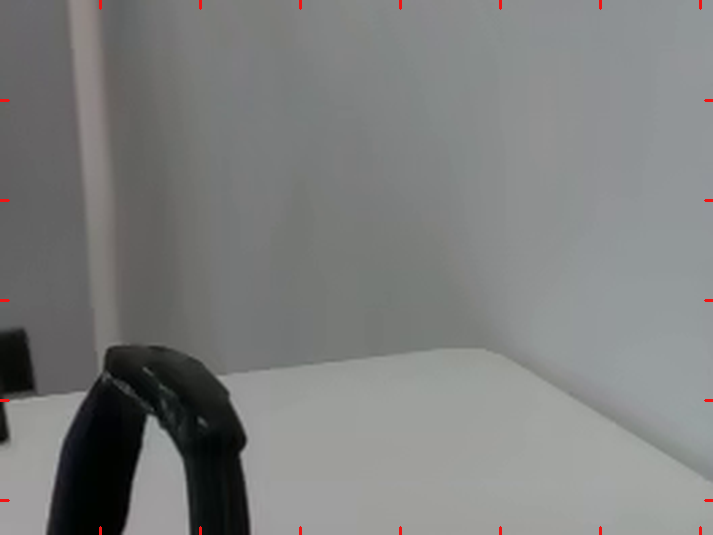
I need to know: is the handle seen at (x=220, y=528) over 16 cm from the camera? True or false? true
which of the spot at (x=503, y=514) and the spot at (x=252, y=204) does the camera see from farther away For the spot at (x=503, y=514) versus the spot at (x=252, y=204), the deeper object is the spot at (x=252, y=204).
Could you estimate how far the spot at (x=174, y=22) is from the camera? Measured from the camera, the spot at (x=174, y=22) is 121.7 cm away.
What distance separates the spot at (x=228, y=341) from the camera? The depth of the spot at (x=228, y=341) is 121.3 cm.
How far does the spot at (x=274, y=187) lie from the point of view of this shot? The spot at (x=274, y=187) is at a depth of 109.0 cm.
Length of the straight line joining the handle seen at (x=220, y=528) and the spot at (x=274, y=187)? The distance separating the handle seen at (x=220, y=528) and the spot at (x=274, y=187) is roughly 75.6 cm.
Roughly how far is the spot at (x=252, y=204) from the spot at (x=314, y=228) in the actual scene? The actual distance between the spot at (x=252, y=204) and the spot at (x=314, y=228) is close to 10.1 cm.
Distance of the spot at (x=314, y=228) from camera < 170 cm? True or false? true
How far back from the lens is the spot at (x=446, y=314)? From the lens, the spot at (x=446, y=314) is about 89.2 cm away.
